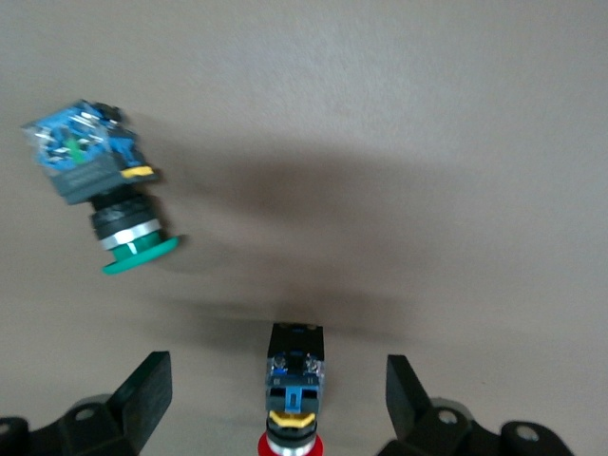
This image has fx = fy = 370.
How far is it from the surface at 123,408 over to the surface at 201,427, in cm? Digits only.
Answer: 14.8
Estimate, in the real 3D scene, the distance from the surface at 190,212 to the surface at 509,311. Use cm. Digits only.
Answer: 19.0
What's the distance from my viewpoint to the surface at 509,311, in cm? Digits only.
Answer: 21.2
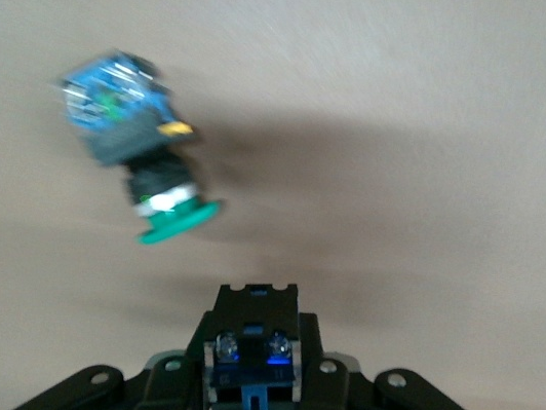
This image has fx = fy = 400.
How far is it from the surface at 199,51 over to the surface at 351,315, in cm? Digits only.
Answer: 15.3
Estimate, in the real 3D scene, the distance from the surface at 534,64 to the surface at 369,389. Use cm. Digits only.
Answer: 15.8
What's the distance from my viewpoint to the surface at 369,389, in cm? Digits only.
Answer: 11.3
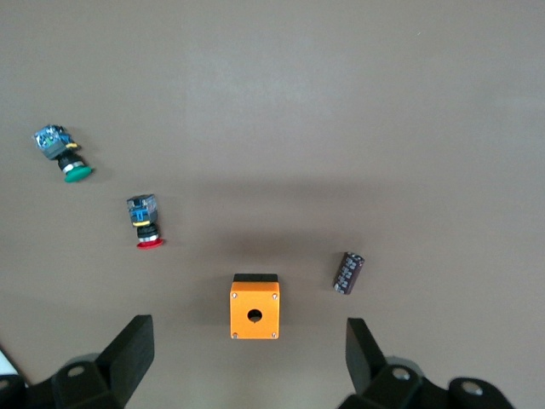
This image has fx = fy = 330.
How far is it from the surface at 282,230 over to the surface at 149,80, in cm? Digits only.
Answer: 29.5
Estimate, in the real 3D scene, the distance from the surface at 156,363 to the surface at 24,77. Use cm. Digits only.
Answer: 49.4
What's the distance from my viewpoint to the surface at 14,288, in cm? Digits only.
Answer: 53.4
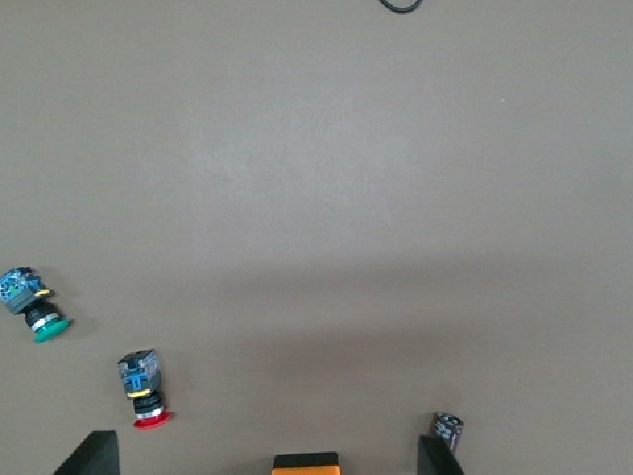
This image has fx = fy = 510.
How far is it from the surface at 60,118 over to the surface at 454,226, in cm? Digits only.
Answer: 43.1
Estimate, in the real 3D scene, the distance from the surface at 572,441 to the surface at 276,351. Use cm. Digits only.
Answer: 34.4
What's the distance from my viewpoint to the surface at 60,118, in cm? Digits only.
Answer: 53.6
